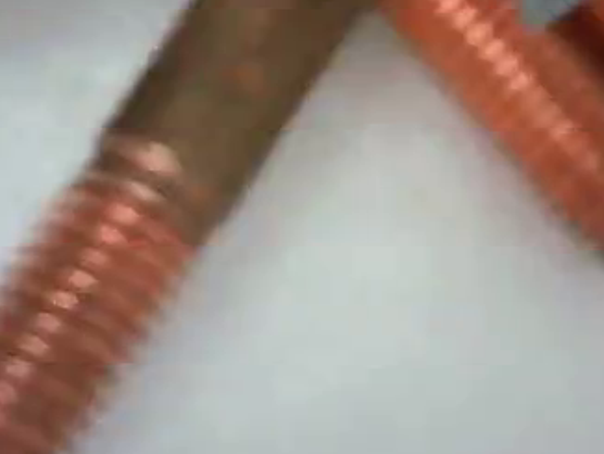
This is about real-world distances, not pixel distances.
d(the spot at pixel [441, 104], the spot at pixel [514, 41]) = 0.02 meters.
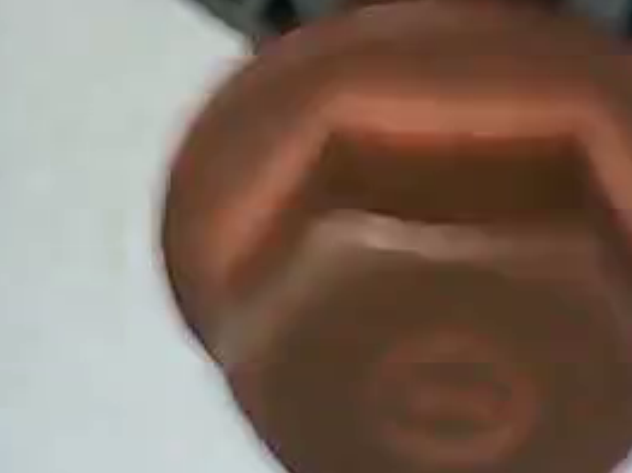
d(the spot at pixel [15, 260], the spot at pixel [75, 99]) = 0.05 meters.
